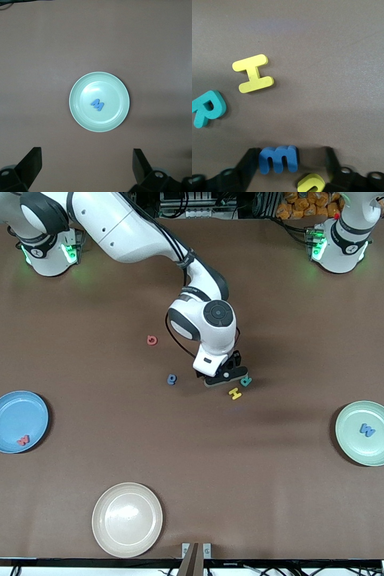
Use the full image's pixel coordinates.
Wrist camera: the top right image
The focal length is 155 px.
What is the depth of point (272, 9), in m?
0.142
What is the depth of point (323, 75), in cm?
14.6
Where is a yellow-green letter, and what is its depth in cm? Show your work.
Position in the image: (311, 184)
Opposite edges: (297, 182), (324, 182)
Size in pixels = 324 - 297 = 27 px
True size ≈ 2.6 cm
Distance from the camera = focal length × true size / size in pixels = 155 × 2.6 / 27 = 14.9 cm
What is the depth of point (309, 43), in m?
0.144
